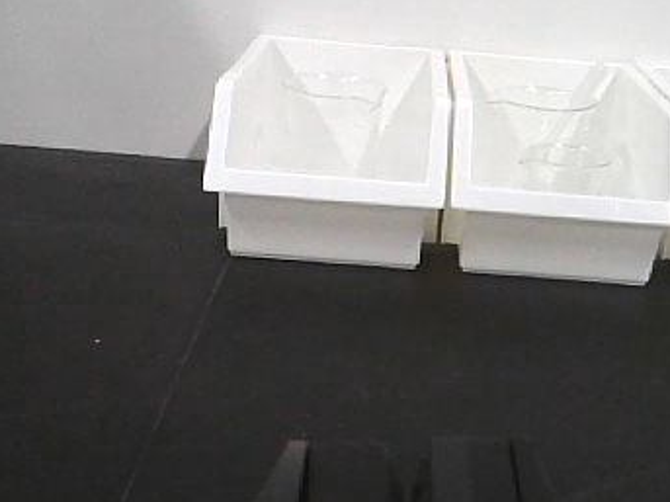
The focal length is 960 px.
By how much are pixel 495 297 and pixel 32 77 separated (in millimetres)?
443

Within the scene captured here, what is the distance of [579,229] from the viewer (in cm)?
61.8

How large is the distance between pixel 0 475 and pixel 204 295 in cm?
19.5

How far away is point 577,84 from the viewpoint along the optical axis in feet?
2.57

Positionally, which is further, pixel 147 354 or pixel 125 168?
pixel 125 168

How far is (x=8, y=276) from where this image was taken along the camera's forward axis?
0.60 meters

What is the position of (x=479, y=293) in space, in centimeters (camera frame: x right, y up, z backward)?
(9.3, -2.8, -61.3)

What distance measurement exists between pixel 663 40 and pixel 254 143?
1.190ft

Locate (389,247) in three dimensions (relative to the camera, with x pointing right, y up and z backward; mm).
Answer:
(36, 2, -637)

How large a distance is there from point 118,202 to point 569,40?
384 mm

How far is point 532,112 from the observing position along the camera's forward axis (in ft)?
2.28

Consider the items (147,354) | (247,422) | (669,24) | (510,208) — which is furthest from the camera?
(669,24)

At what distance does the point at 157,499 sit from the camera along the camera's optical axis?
0.41m

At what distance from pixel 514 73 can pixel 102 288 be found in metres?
0.39

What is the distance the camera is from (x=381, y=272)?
2.095 feet

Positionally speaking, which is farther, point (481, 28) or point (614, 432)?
point (481, 28)

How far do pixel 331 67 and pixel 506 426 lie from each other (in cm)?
40.9

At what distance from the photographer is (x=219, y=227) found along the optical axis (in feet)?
2.27

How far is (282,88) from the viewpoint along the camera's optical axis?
0.75m

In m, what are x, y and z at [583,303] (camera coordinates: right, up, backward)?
(0.159, -0.034, -0.608)

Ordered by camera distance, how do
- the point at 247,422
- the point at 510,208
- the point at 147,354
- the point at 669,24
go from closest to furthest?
the point at 247,422, the point at 147,354, the point at 510,208, the point at 669,24

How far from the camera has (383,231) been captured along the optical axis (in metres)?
0.63

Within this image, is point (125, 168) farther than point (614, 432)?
Yes
